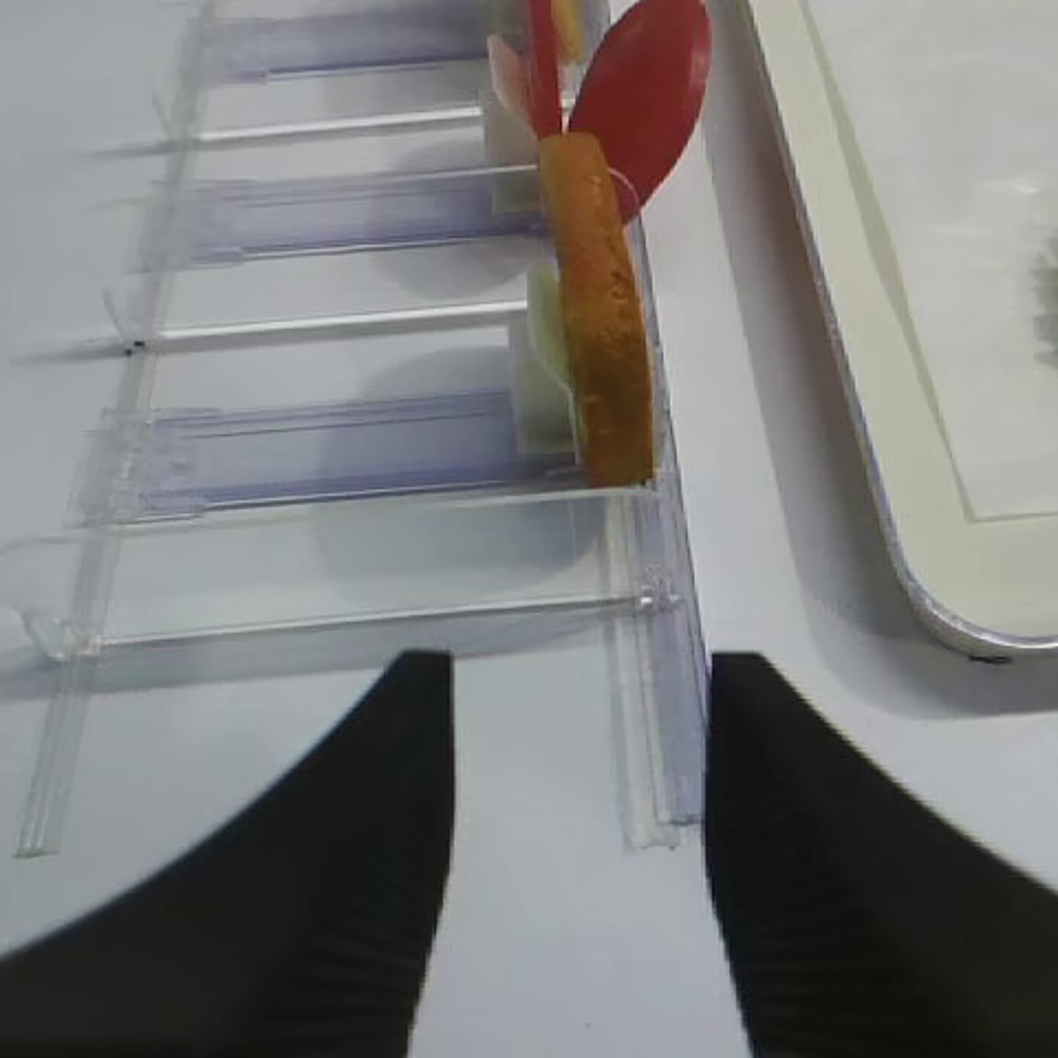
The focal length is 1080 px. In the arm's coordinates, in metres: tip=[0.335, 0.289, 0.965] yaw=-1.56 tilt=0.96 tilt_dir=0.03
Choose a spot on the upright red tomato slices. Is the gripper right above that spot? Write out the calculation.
Upright red tomato slices: pixel (642, 95)
Spot straight below the gripper: (604, 978)
Offset right in the image ≈ 0.020 m
Offset up in the image ≈ 0.259 m
Image right, in the arm's axes = (cos(yaw), sin(yaw)) = (cos(-1.56), sin(-1.56)) = (0.011, -1.000)
Image up, in the arm's axes = (-sin(yaw), cos(yaw)) = (1.000, 0.011)
Move = offset right × image right + offset up × image up = 0.020 × (0.011, -1.000) + 0.259 × (1.000, 0.011) = (0.259, -0.017) m
Goal = tip + move = (0.335, 0.289) + (0.259, -0.017) = (0.594, 0.272) m
Length of the move = √(0.259² + (-0.017)²) = 0.260 m
Lined up (within 0.02 m)? 0.260 ≥ 0.02, so no
